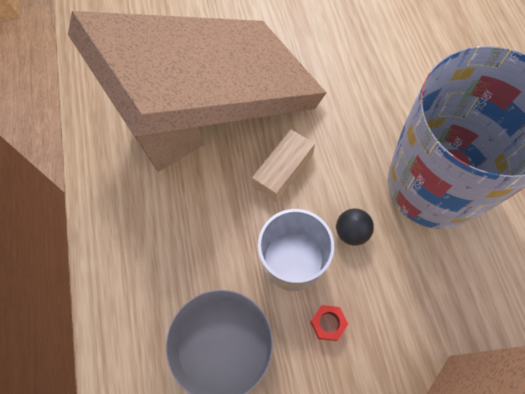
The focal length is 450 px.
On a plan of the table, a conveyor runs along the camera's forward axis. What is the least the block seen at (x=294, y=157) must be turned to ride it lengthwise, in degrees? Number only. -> 40
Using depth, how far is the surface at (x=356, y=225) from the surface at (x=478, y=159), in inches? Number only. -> 6.9
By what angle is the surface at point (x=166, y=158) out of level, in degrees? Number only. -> 90
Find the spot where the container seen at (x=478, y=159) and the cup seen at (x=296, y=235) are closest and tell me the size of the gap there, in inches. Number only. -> 3.6
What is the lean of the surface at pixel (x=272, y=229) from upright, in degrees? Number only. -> 3
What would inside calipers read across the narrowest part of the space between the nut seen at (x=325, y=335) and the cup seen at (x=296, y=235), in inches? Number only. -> 0.9
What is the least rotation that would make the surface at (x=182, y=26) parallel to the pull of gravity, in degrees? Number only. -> 56
